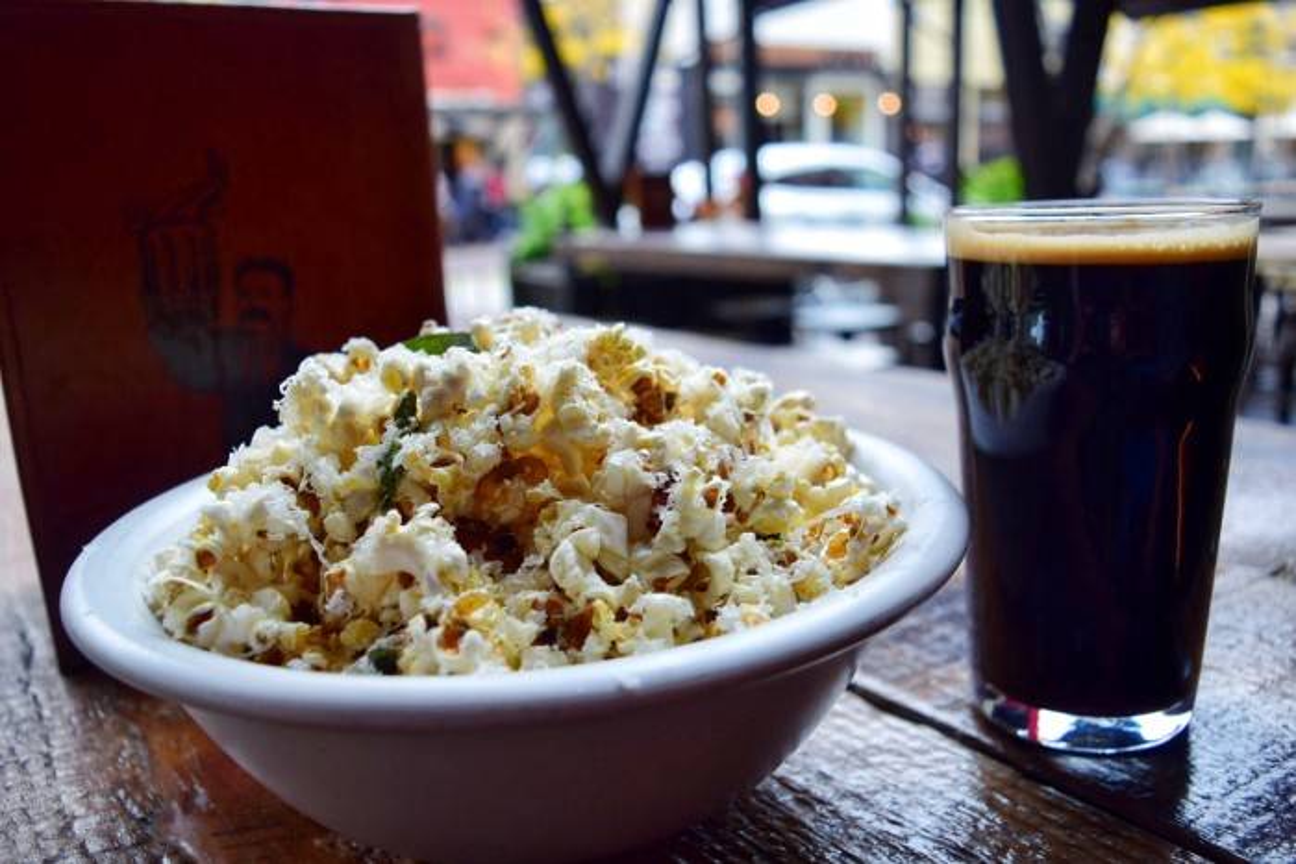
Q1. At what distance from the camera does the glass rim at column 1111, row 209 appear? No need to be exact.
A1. The distance from the camera to the glass rim at column 1111, row 209 is 455 millimeters.

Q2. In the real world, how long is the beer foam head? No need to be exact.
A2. In real life, the beer foam head is about 84 millimeters long.

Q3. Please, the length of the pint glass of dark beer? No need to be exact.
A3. In the real world, the longest dimension of the pint glass of dark beer is about 152 millimeters.

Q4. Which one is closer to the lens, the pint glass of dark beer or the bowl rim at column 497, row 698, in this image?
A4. Out of the pint glass of dark beer and the bowl rim at column 497, row 698, closest to the camera is the bowl rim.

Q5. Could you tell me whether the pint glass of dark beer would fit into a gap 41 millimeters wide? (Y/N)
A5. N.

